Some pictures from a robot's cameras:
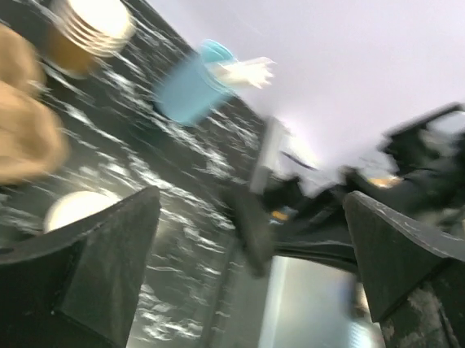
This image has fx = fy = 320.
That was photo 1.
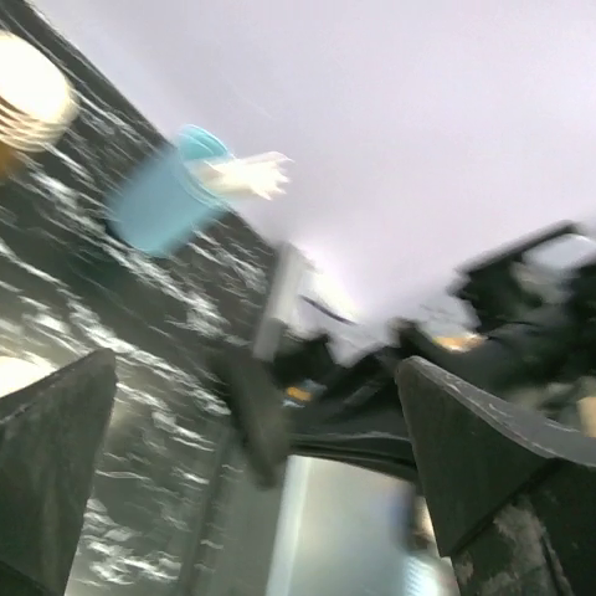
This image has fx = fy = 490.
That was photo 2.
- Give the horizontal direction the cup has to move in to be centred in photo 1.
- Right.
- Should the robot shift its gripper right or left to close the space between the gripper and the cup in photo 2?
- Left.
